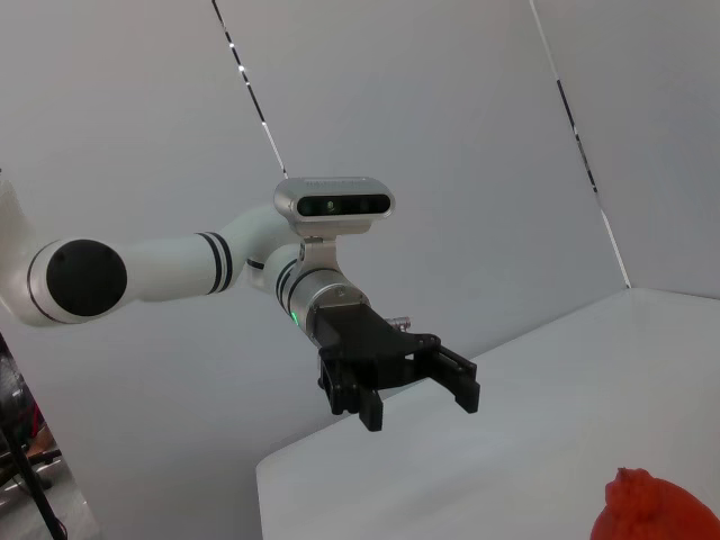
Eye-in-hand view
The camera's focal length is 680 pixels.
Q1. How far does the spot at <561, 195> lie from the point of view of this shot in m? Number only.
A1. 1.004

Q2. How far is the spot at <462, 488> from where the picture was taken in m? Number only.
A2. 0.639

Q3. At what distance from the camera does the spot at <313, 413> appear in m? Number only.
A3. 0.960

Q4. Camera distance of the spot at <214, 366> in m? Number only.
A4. 0.926

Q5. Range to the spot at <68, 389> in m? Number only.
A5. 0.893

